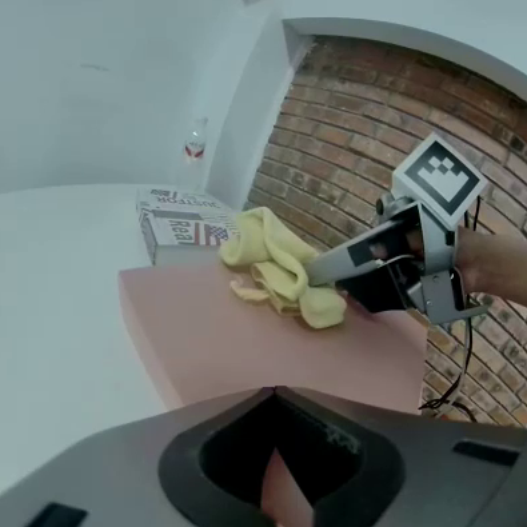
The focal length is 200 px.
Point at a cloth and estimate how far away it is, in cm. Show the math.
Pixel: (275, 255)
Edge pixels: (237, 238), (335, 324)
Size in the image = sqrt((335 - 237)^2 + (324 - 238)^2) = 130 px
True size ≈ 12.0 cm
Depth = focal length * true size / size in the image = 200 * 12.0 / 130 = 18.5 cm
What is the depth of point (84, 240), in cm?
22.6
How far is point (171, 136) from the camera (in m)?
0.473
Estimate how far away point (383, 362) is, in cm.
17.4
